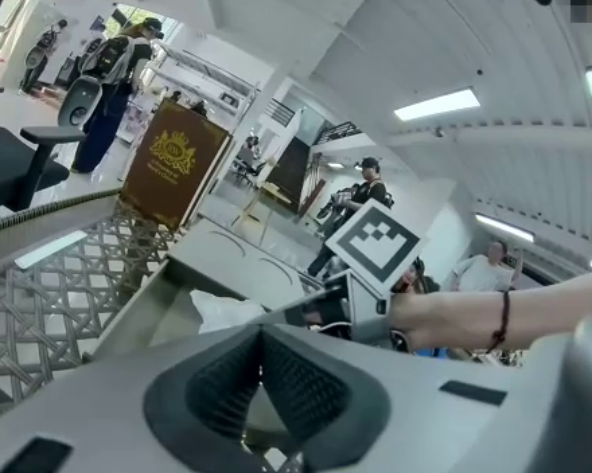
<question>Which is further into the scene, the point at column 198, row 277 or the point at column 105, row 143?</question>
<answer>point at column 105, row 143</answer>
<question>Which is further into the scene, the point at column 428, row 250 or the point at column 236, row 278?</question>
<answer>point at column 428, row 250</answer>
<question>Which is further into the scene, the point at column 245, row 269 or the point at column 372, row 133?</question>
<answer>point at column 372, row 133</answer>
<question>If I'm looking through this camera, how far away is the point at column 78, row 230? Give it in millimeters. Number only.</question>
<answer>190</answer>
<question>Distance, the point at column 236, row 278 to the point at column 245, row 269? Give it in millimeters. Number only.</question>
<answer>44</answer>
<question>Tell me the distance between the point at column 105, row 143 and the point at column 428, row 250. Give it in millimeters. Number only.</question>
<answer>4776</answer>
